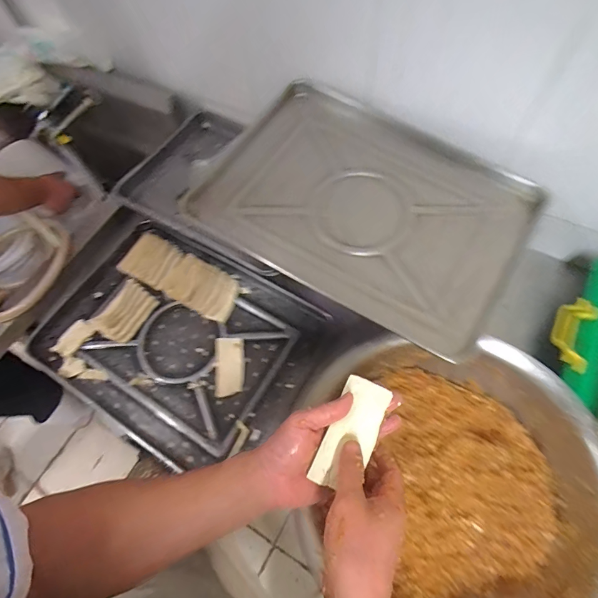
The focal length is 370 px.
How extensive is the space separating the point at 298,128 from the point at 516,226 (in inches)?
18.73

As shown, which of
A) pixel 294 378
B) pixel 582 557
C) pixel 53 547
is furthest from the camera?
pixel 294 378

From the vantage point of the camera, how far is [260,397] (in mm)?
756

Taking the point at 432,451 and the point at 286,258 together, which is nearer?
the point at 432,451

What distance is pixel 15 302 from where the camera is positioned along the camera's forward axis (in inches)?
30.59

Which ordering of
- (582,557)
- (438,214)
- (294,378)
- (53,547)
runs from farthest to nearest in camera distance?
1. (294,378)
2. (438,214)
3. (582,557)
4. (53,547)

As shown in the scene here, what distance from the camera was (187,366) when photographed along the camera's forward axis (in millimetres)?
792

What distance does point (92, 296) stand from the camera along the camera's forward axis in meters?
0.883

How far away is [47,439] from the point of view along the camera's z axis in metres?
1.314

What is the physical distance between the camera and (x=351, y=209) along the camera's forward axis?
706mm

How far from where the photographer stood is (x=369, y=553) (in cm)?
31.0

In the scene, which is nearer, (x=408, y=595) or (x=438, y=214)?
(x=408, y=595)

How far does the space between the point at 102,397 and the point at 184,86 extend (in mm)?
800

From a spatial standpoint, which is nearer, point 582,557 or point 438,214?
point 582,557

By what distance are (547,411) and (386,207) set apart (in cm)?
45.4

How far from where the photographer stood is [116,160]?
1303 mm

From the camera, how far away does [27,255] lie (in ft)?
3.150

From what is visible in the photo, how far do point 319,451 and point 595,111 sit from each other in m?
0.700

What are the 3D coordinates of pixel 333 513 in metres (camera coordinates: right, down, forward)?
(0.032, 0.199, 0.339)

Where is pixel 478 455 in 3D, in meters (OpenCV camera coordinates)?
(0.301, 0.262, 0.614)

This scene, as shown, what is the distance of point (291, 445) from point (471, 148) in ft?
2.181

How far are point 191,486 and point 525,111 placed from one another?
2.562 feet

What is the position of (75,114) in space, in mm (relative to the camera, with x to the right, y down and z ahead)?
(-619, -510, 1011)
